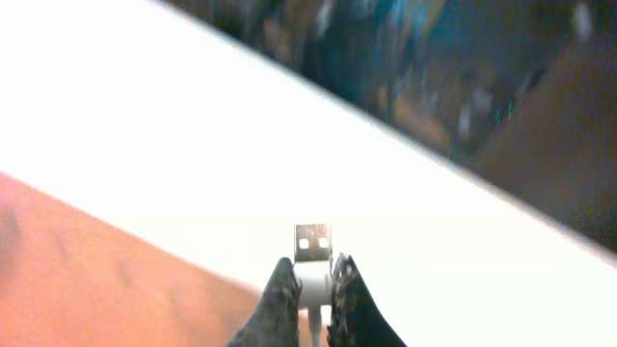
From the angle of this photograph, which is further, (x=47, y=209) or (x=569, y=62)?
(x=569, y=62)

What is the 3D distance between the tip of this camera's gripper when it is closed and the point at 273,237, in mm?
476

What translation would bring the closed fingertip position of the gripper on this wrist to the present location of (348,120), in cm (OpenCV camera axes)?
(6.3, -11.1, 36.7)

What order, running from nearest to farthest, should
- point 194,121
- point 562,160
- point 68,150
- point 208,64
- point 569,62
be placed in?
point 208,64, point 194,121, point 68,150, point 569,62, point 562,160

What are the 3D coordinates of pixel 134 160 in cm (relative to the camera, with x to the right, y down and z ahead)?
(-29.2, -2.0, 53.1)

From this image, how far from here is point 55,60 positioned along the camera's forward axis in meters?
0.475

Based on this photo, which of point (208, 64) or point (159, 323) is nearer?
point (208, 64)

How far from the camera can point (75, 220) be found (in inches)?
22.46

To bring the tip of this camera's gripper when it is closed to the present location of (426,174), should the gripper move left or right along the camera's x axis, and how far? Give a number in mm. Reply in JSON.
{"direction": "right", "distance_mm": 186}

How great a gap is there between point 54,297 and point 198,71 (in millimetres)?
395

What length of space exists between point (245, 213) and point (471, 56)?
4.270 ft

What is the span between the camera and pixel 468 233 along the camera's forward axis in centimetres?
51.3

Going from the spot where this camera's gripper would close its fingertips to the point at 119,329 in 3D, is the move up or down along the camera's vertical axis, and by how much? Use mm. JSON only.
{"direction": "down", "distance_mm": 200}

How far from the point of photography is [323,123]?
1.525 feet

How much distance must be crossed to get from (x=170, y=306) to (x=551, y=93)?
142.1 cm

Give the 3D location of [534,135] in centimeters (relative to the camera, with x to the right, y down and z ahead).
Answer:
(90.3, -14.5, 122.1)

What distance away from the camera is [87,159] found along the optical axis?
542 mm

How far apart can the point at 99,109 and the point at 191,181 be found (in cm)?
18.3

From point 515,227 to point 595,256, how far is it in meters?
0.184

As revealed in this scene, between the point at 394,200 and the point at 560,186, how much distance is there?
116.6cm

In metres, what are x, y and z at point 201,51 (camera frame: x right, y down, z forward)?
(-0.150, -0.173, 0.446)

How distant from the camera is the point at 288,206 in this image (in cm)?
52.9

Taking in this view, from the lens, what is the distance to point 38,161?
21.94 inches

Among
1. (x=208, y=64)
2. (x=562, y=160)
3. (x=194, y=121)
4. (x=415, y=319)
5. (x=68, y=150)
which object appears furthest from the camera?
(x=562, y=160)

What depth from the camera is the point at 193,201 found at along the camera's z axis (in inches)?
21.65

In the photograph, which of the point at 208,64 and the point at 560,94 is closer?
the point at 208,64

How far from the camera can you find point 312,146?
1.570ft
